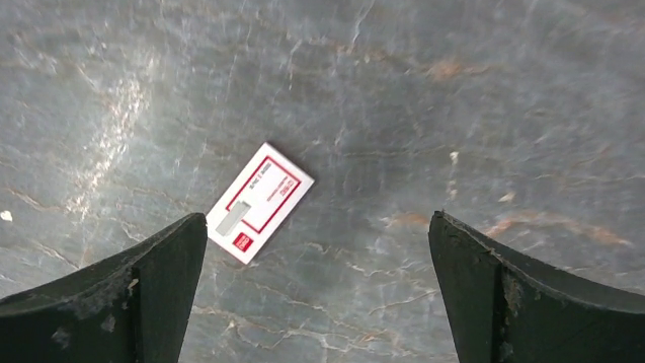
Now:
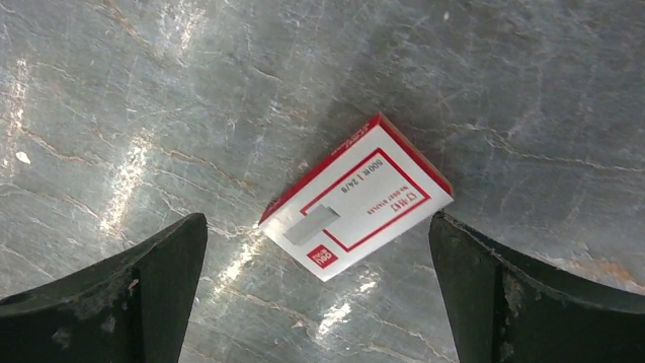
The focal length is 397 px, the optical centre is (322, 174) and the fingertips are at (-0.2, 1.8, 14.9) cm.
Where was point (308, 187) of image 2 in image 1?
[228, 190]
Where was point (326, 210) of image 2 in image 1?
[241, 204]
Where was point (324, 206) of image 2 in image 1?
[240, 201]
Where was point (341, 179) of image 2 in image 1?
[249, 180]
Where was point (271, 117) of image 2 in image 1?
[203, 153]
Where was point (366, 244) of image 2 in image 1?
[269, 225]
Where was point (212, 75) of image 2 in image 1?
[165, 132]
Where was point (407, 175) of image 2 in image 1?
[286, 170]
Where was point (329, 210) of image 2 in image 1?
[243, 203]
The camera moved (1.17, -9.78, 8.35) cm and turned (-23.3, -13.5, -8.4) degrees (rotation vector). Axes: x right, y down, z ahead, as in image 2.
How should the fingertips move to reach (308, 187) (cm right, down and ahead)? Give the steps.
In image 1: (228, 190)
Lens distortion: small
Corrected for the turn = (228, 190) rotated by (23.3, 13.5, 8.4) degrees = (332, 15)
Shift in y = 15 - 187 = -172 px
Pixels from centre = 15 - 174 = -159 px
Depth = (focal length * move down - pixels from centre * move ahead) / shift = (397 * (-9.78) - (-159) * 8.35) / (-172) = (-3882.66 - (-1327.65)) / (-172) = -2555.01 / (-172) = 14.9 cm
Right of the camera = (x - centre x) * depth / focal length = (308 - 322) * 14.9 / 397 = -0.5 cm
Down from the camera = (y - centre y) * depth / focal length = (187 - 174) * 14.9 / 397 = 0.5 cm
From the fingertips = (right, down, depth) - fingertips = (-0.5, 0.5, 14.9) - (-0.2, 1.8, 14.9) = (-0.3, -1.3, 0.0) cm
Between the fingers? maybe
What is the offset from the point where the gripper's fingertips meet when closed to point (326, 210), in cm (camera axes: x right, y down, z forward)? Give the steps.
In image 1: (241, 204)
Lens distortion: small
Corrected for the turn = (241, 204) rotated by (23.3, 13.5, 8.4) degrees = (343, 32)
Shift in y = 32 - 210 = -178 px
Pixels from centre = 32 - 174 = -142 px
Depth = (focal length * move down - pixels from centre * move ahead) / shift = (397 * (-9.78) - (-142) * 8.35) / (-178) = (-3882.66 - (-1185.7)) / (-178) = -2696.96 / (-178) = 15.2 cm
Right of the camera = (x - centre x) * depth / focal length = (326 - 322) * 15.2 / 397 = 0.2 cm
Down from the camera = (y - centre y) * depth / focal length = (210 - 174) * 15.2 / 397 = 1.4 cm
From the fingertips = (right, down, depth) - fingertips = (0.2, 1.4, 15.2) - (-0.2, 1.8, 14.9) = (0.4, -0.4, 0.3) cm
Between the fingers? yes
